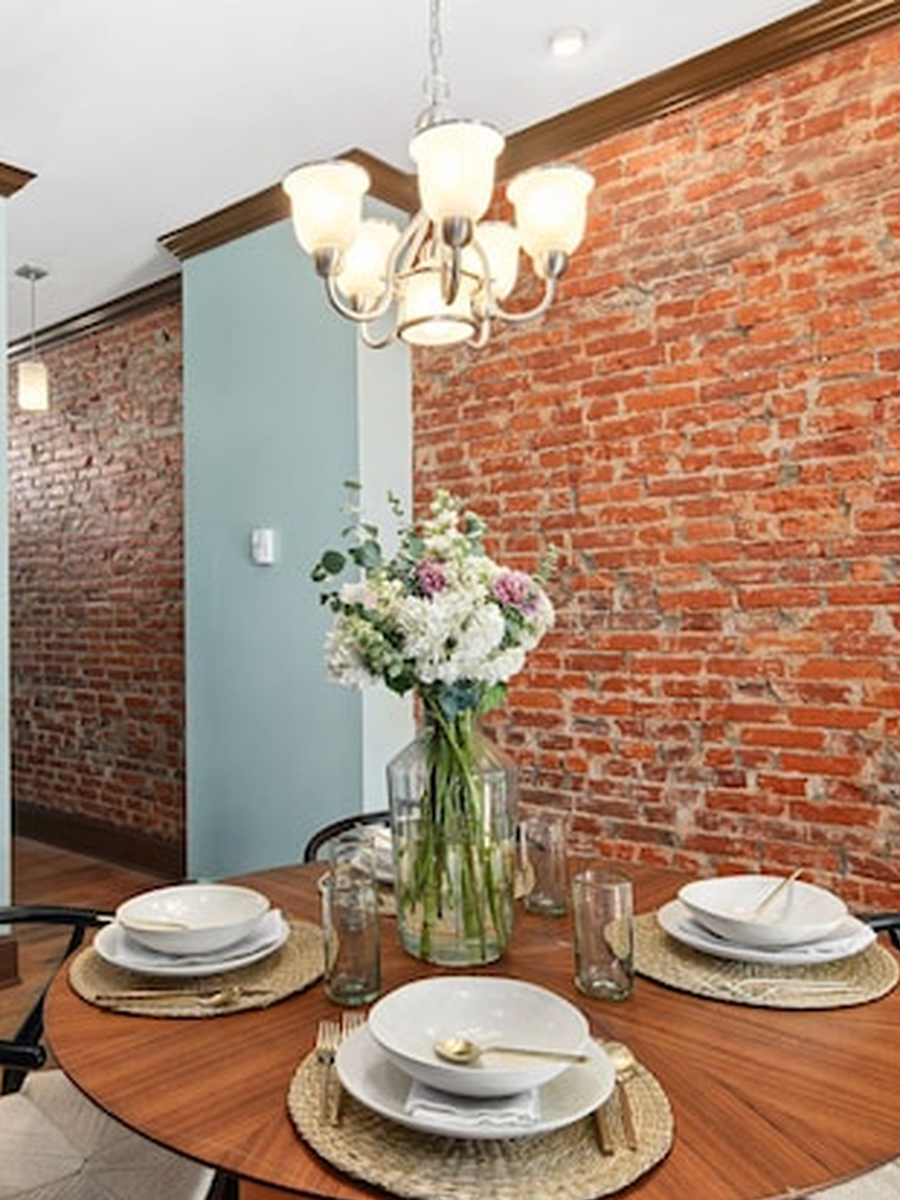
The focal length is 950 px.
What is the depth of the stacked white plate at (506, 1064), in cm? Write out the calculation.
Opposite edges: (335, 1059), (613, 1059)
Actual size ~ 28.4 cm
Apparent size = 613 - 335 = 278 px
Distance = focal length * actual size / apparent size = 950 * 28.4 / 278 = 97.1 cm
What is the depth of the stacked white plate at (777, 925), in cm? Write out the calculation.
Opposite edges: (655, 912), (873, 932)
Actual size ~ 31.7 cm
Apparent size = sqrt((873 - 655)**2 + (932 - 912)**2) = 219 px
Distance = focal length * actual size / apparent size = 950 * 31.7 / 219 = 137.5 cm
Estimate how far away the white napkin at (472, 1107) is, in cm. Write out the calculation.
Opposite edges: (405, 1102), (540, 1110)
Actual size ~ 13.0 cm
Apparent size = sqrt((540 - 405)**2 + (1110 - 1102)**2) = 135 px
Distance = focal length * actual size / apparent size = 950 * 13.0 / 135 = 91.5 cm
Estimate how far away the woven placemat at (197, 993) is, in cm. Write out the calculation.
Opposite edges: (72, 990), (323, 961)
Actual size ~ 34.0 cm
Apparent size = sqrt((323 - 72)**2 + (990 - 961)**2) = 253 px
Distance = focal length * actual size / apparent size = 950 * 34.0 / 253 = 127.7 cm
